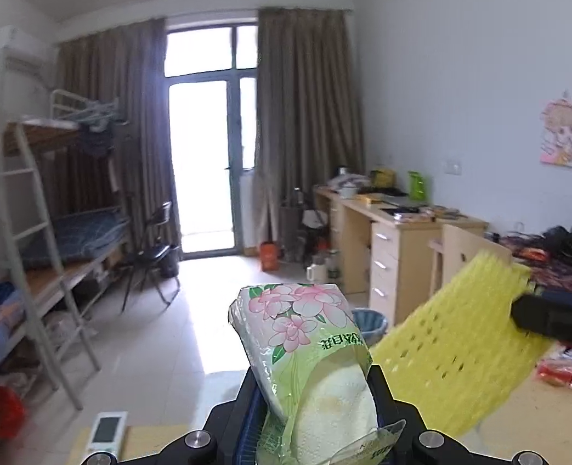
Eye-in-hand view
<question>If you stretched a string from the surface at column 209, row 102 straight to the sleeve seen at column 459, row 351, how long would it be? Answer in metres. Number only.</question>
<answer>3.7</answer>
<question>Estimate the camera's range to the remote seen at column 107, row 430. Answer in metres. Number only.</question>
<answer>0.3</answer>
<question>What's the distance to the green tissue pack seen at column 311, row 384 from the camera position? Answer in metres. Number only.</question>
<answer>0.1</answer>
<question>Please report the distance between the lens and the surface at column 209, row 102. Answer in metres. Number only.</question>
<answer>3.4</answer>
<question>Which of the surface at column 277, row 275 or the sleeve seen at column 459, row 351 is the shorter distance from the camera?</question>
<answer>sleeve seen at column 459, row 351</answer>
